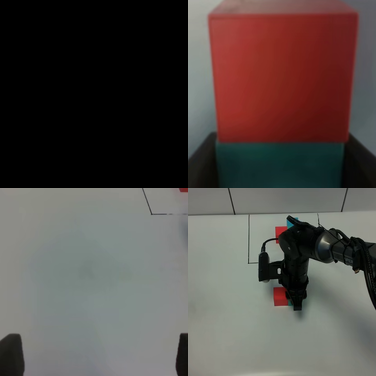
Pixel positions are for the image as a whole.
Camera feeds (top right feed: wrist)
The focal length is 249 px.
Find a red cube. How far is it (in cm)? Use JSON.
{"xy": [280, 68], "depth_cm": 7.7}
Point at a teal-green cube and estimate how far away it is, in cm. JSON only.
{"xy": [278, 163], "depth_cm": 9.1}
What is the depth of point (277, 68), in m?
0.077
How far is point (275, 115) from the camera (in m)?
0.083
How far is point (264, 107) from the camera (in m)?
0.082
